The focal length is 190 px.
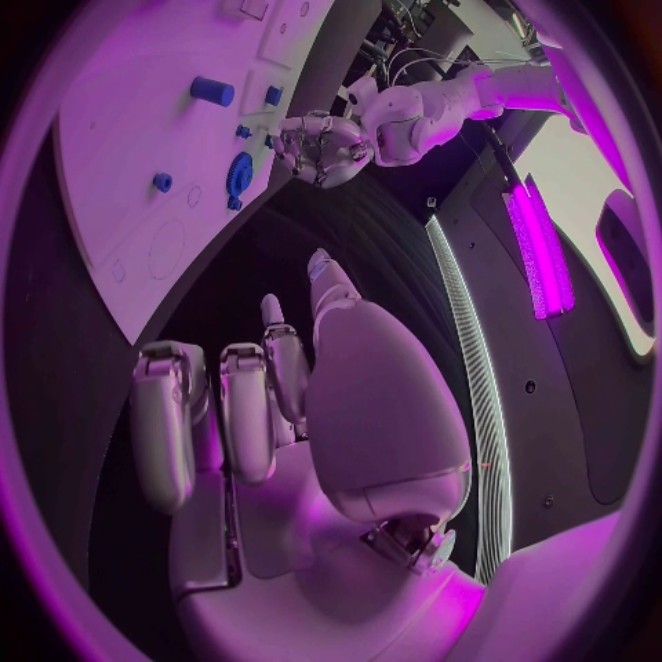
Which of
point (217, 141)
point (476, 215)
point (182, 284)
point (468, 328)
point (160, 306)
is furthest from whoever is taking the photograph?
point (476, 215)

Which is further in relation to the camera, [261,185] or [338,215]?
[338,215]

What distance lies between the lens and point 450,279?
6.132 ft

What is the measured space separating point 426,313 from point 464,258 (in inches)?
45.56

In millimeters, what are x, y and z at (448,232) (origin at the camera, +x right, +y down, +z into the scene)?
(1762, -1140, 2182)

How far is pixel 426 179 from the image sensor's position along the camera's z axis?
7.739 ft

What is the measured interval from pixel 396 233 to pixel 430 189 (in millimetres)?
1663

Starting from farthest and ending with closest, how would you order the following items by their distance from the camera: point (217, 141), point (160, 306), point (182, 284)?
point (182, 284) → point (160, 306) → point (217, 141)

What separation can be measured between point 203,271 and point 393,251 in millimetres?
1456

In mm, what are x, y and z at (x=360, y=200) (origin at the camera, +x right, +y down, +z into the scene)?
(325, -980, 1560)

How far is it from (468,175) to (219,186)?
142.32 inches

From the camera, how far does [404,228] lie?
6.519ft

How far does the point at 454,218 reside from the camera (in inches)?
84.60

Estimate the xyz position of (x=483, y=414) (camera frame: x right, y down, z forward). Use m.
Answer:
(1.146, 0.483, 1.016)

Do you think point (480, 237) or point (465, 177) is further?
point (465, 177)

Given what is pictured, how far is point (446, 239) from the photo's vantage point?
7.177 feet

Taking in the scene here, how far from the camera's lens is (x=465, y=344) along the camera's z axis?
1.41m

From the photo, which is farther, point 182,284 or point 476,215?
point 476,215

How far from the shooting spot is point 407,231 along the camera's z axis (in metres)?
2.00

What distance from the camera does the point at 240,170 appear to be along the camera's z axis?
0.728 feet

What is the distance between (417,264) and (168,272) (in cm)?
189.8

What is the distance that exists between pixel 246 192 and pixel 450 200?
10.981 feet

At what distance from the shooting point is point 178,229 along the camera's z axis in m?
0.17
